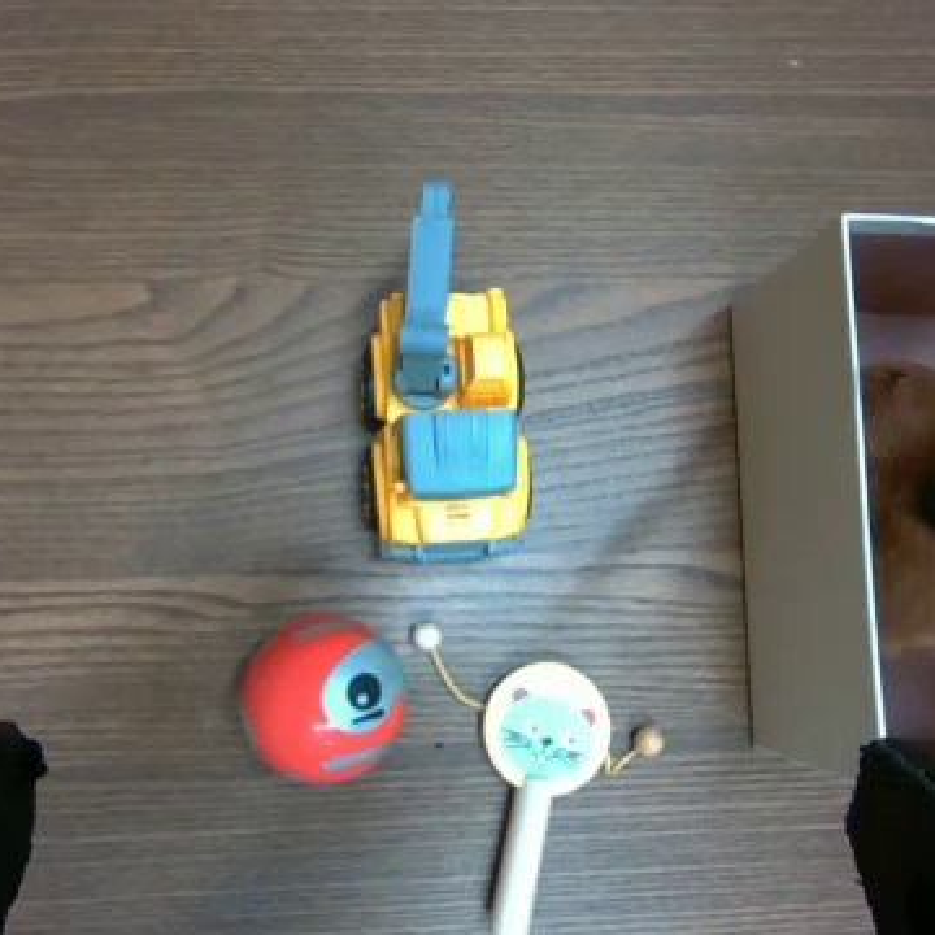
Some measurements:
If the image is given a quarter turn clockwise, would the red ball located at (320, 702) end up above or below the cat-face rattle located at (541, 741)?
Answer:
above
If the photo were rotated 90 degrees clockwise, would the red ball located at (320, 702) appear below or above the cat-face rattle located at (541, 741)?
Answer:
above
If the image is revealed gradually from the bottom up, which of the cat-face rattle located at (541, 741) or the yellow toy truck located at (445, 427) appears first?
Answer:
the cat-face rattle
Zoomed in at the top of this image and scrolling down, which of the red ball located at (320, 702) or the yellow toy truck located at (445, 427) comes into view first?
Answer:
the yellow toy truck
